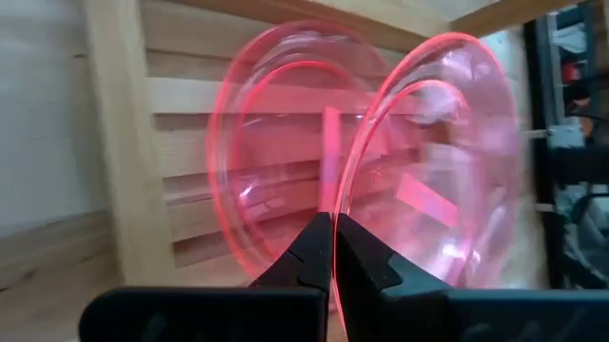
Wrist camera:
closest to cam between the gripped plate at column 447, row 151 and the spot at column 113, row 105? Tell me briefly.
Going with the spot at column 113, row 105.
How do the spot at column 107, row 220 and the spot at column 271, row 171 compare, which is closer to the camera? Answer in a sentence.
The spot at column 107, row 220 is in front.
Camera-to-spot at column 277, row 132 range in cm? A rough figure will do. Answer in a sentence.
The camera is 16 centimeters from the spot at column 277, row 132.
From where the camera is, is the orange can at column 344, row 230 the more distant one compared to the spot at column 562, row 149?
The camera can't see the orange can from here.
